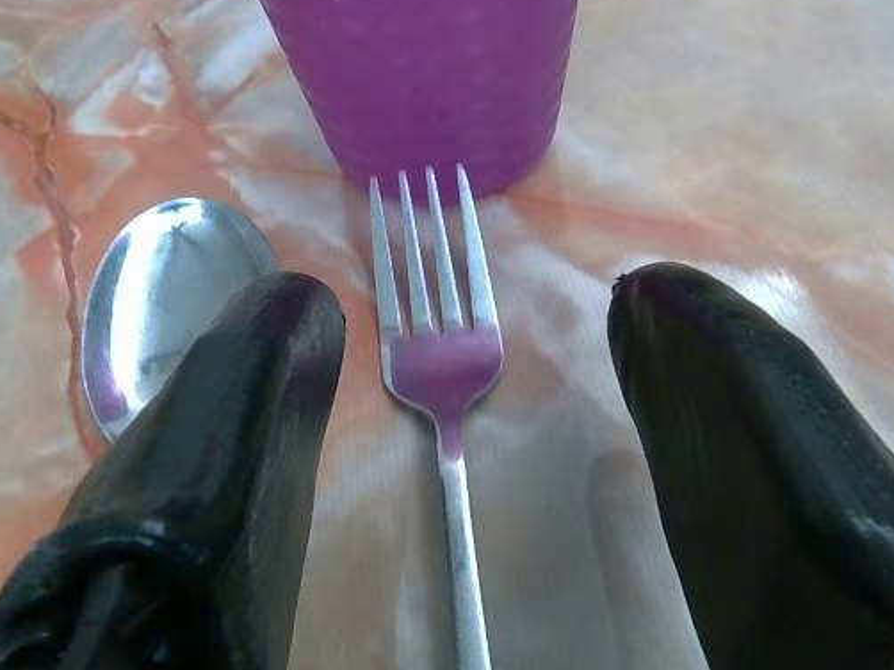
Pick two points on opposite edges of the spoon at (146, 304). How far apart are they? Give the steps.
Actual size: about 4.3 cm
Edges: (81, 374), (235, 211)
Size in pixels = sqrt((235 - 81)^2 + (374 - 211)^2) = 224 px
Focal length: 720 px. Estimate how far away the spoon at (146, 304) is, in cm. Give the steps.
Depth = focal length * actual size / size in pixels = 720 * 4.3 / 224 = 13.8 cm
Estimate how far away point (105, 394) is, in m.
0.131
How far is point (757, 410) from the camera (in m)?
0.065
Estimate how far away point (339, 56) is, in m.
0.135
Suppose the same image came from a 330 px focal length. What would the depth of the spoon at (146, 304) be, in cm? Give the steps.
Depth = focal length * actual size / size in pixels = 330 * 4.3 / 224 = 6.3 cm
